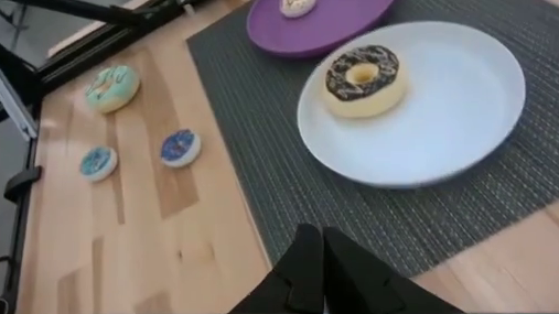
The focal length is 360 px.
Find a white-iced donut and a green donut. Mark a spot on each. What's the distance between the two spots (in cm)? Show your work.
White-iced donut: at (299, 0), depth ≈ 47.0 cm
Green donut: at (113, 88), depth ≈ 50.6 cm
Gap across the image ≈ 28.5 cm
Depth gap = 50.6 - 47.0 = 3.6 cm
Total distance = √(gap across the image² + depth gap²) = √(28.5² + 3.6²) = 28.7 cm
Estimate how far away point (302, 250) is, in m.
0.09
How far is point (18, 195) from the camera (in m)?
0.49
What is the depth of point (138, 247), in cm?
36.6
